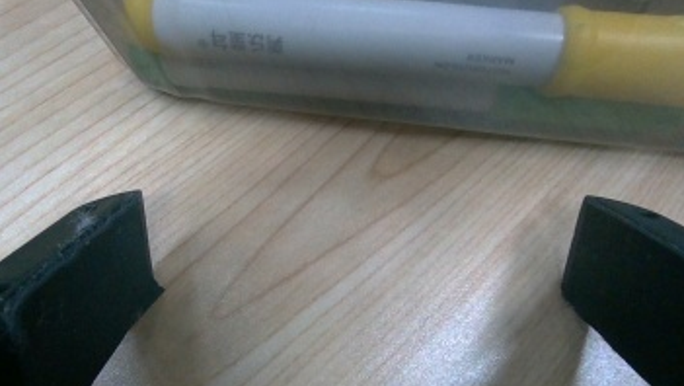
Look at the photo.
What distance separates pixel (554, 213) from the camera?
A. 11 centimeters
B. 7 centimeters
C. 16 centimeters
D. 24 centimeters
A
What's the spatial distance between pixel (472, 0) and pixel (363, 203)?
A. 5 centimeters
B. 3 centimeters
A
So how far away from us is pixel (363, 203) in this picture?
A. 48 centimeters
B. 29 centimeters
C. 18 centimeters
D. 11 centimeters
D
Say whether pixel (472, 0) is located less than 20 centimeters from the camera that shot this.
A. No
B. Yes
B
